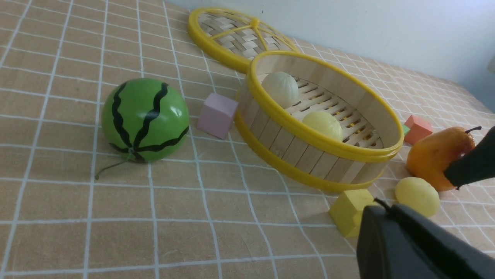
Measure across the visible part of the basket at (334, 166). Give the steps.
Real size: about 19.4 cm
Edge pixels: (243, 83), (386, 163)
Apparent size = sqrt((386 - 243)^2 + (163 - 83)^2) = 164 px
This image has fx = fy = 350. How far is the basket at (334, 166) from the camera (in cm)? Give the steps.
Depth = focal length * real size / apparent size = 350 * 19.4 / 164 = 41.4 cm
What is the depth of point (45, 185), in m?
0.273
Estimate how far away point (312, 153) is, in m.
0.380
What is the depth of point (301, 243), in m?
0.329
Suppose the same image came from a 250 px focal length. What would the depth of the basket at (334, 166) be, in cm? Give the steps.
Depth = focal length * real size / apparent size = 250 * 19.4 / 164 = 29.6 cm
